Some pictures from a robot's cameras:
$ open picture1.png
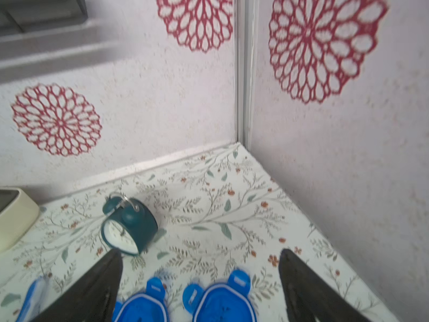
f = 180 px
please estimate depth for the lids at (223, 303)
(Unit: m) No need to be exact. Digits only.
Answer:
0.27
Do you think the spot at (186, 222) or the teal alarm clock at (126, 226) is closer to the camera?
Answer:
teal alarm clock at (126, 226)
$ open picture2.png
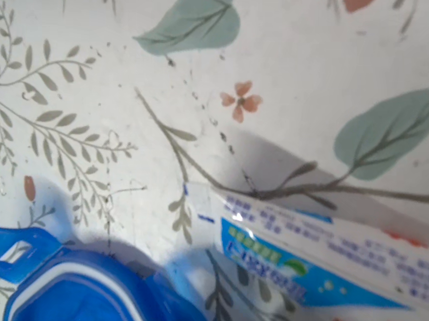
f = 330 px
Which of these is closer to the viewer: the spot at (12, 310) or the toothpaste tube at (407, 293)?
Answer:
toothpaste tube at (407, 293)
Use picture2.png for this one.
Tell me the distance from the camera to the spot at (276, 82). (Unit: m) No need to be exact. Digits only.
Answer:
0.09
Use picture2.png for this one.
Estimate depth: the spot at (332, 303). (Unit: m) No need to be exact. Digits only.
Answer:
0.07
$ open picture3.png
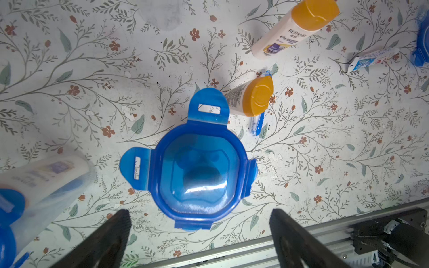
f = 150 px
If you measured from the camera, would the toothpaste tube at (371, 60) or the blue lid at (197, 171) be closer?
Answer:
blue lid
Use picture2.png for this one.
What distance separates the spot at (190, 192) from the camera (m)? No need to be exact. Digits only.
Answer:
0.10
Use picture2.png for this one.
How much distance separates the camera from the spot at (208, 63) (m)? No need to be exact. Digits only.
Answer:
0.10
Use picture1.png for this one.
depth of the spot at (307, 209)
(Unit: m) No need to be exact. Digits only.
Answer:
0.41
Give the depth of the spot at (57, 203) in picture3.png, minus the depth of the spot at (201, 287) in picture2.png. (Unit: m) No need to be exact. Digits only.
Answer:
0.08
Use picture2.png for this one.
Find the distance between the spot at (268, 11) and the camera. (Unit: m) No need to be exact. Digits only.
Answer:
0.09
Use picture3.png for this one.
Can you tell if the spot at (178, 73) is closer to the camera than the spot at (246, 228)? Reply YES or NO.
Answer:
YES
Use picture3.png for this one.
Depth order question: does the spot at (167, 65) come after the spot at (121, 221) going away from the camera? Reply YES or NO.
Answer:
YES
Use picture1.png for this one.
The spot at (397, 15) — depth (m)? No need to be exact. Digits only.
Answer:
0.20
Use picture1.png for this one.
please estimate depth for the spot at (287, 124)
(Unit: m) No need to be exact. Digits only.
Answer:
0.40
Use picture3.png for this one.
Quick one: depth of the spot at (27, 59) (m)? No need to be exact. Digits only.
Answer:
0.22
